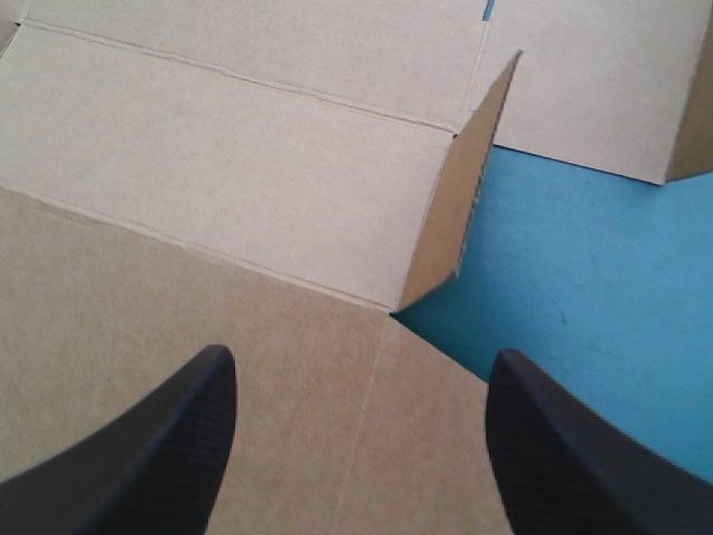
Q1. Find the distance between point x=630, y=69 and the camera. Round it.
A1. 27cm

Q2. Please report the distance between the lens and point x=435, y=162. Round it.
A2. 29cm

Q3. Compute the depth of point x=367, y=475 in camera coordinates. Round it.
A3. 28cm

Q4. Between point x=630, y=69 and point x=655, y=71, how far is it? Round it.
A4. 1cm

